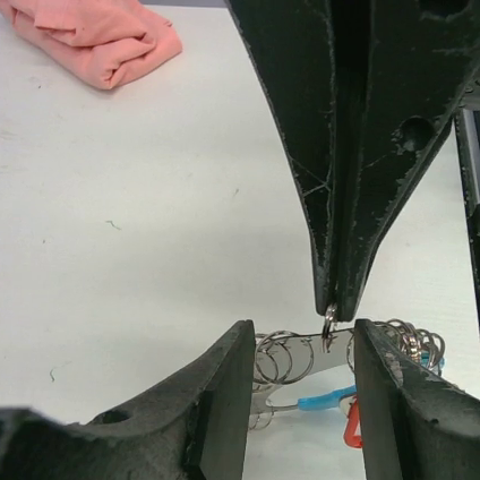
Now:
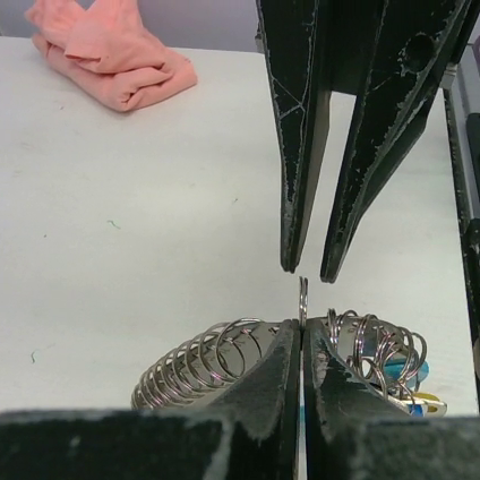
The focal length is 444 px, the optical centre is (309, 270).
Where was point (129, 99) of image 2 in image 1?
[112, 76]
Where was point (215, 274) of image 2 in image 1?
[223, 277]
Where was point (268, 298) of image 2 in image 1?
[279, 301]
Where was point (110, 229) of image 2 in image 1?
[110, 230]
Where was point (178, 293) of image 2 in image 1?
[188, 300]
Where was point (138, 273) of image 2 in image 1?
[145, 279]
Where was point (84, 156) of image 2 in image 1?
[72, 146]
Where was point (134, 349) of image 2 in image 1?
[151, 362]
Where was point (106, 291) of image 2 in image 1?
[116, 300]
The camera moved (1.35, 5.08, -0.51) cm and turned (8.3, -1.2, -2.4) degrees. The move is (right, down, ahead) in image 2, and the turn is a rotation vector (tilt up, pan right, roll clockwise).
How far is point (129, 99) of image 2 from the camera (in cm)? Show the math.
Same point in image 1: (112, 76)
Lens distortion: small
With the camera's turn undone = (112, 76) rotated by (-8.3, 1.2, 2.4) degrees = (139, 143)
Disparity in y = 143 - 99 = 44 px
Pixels from centre = 143 - 270 = -127 px
Depth = (focal length · move down - pixels from centre · move ahead) / disparity = (444 · 5.08 - (-127) · (-0.51)) / 44 = (2255.52 - 64.77) / 44 = 2190.75 / 44 = 49.8 cm
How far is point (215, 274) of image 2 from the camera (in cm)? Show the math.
Same point in image 1: (223, 277)
Lens distortion: small
With the camera's turn undone = (223, 277) rotated by (-8.3, 1.2, 2.4) degrees = (230, 338)
Disparity in y = 338 - 274 = 64 px
Pixels from centre = 338 - 270 = 68 px
Depth = (focal length · move down - pixels from centre · move ahead) / disparity = (444 · 5.08 - 68 · (-0.51)) / 64 = (2255.52 - (-34.68)) / 64 = 2290.2 / 64 = 35.8 cm
